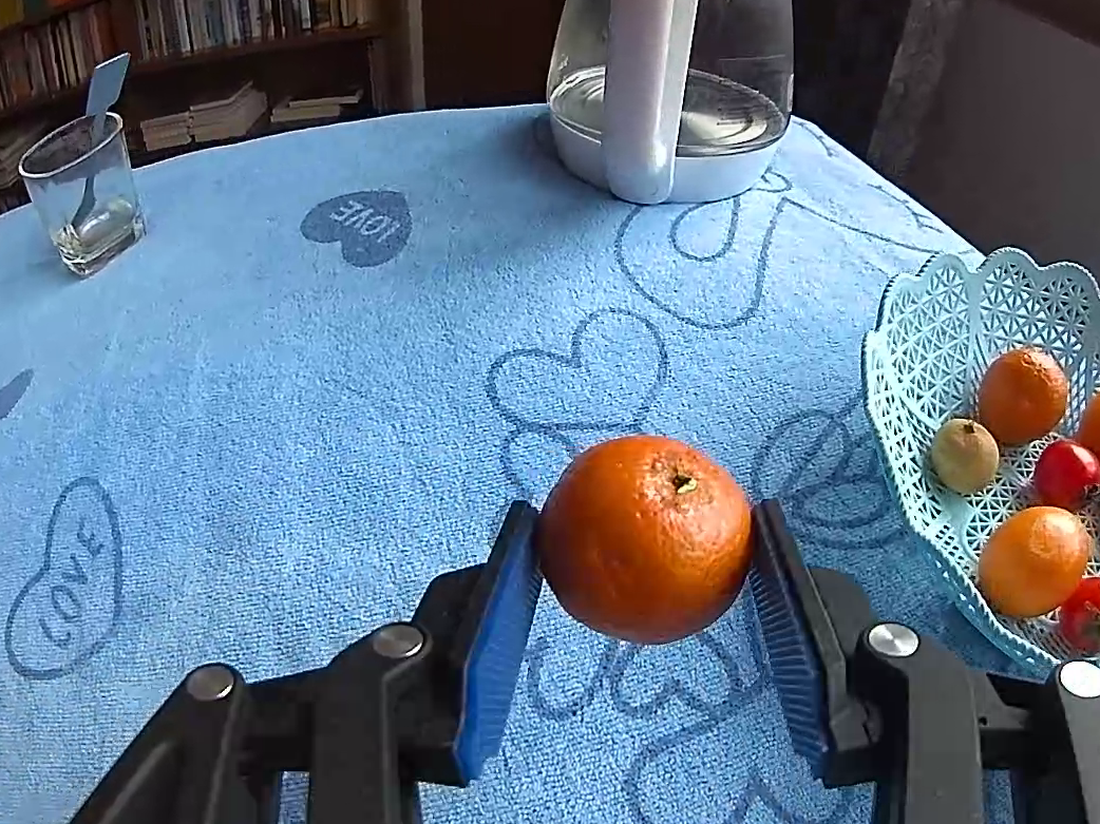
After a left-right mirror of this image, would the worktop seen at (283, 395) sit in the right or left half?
right

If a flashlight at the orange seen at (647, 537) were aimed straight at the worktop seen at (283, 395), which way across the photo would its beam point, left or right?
left

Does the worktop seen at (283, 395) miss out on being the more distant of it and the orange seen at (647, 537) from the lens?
no

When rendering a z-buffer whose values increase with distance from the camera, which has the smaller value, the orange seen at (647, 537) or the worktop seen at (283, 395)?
the orange

